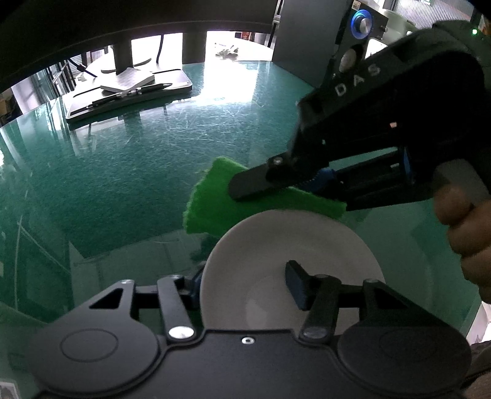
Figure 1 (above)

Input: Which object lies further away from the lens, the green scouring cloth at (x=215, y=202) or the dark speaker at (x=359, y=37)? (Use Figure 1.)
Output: dark speaker
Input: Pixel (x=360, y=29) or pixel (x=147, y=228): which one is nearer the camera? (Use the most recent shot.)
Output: pixel (x=147, y=228)
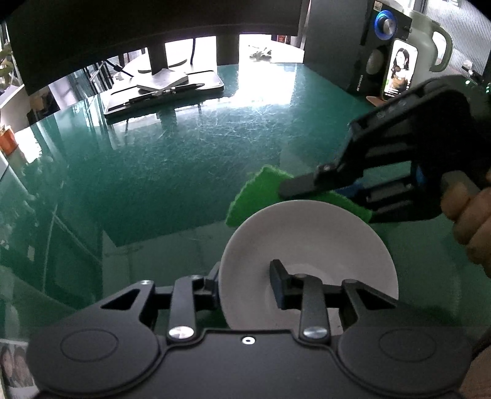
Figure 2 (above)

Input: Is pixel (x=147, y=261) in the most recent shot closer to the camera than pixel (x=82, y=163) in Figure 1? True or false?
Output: True.
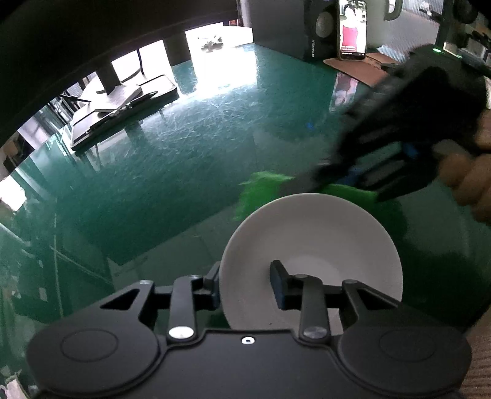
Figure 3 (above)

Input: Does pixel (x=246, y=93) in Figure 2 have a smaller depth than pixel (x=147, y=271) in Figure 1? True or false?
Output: False.
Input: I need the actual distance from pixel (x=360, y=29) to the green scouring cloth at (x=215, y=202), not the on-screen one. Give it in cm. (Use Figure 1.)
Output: 45.7
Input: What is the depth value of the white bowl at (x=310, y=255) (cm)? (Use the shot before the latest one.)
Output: 14.7
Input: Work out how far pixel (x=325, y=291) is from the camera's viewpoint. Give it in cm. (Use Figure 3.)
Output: 9.2
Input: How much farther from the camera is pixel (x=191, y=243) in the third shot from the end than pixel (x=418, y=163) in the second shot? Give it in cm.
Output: 6.1
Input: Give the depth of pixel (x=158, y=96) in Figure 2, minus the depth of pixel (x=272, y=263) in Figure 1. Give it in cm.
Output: 21.3
